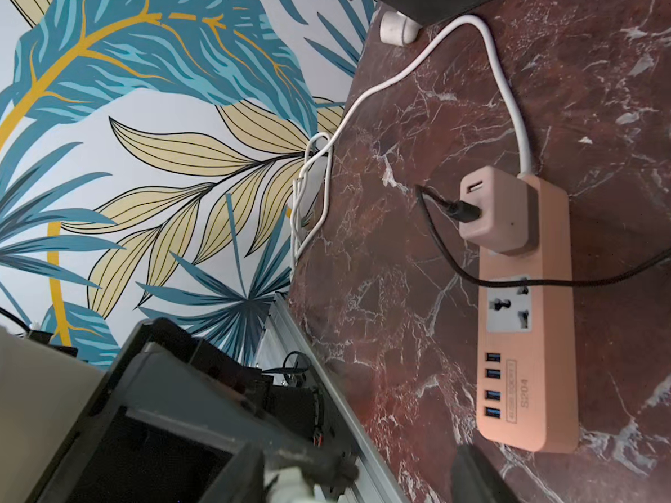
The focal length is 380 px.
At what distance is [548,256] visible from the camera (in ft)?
0.75

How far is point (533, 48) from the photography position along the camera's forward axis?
0.31m

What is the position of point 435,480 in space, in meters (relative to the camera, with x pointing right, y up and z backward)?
(0.082, -0.171, -0.303)

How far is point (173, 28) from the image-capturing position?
602 mm

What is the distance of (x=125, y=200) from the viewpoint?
63.9 centimetres

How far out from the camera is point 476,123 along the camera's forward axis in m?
0.35

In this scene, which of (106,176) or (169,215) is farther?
(169,215)

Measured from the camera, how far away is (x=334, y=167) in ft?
2.11

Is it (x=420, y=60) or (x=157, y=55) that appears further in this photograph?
(x=157, y=55)

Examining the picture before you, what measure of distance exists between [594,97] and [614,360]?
0.16 m

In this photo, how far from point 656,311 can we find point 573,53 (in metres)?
0.18

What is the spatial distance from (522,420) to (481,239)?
0.331 ft

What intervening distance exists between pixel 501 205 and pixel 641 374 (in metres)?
0.11

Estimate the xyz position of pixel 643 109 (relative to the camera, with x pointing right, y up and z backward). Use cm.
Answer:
(18.8, 8.1, -21.9)

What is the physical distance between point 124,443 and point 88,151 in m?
0.60

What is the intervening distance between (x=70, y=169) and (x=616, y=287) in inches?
27.63

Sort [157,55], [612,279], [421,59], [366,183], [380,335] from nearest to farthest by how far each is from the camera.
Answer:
[612,279]
[380,335]
[421,59]
[366,183]
[157,55]

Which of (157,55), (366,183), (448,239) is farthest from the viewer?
(157,55)

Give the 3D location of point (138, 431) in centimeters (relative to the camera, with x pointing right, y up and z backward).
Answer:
(-6.9, -5.9, -14.0)

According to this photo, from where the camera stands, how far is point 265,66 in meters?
0.66

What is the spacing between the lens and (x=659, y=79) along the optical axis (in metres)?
0.21

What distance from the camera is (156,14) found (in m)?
0.59

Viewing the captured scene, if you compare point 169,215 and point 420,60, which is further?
point 169,215
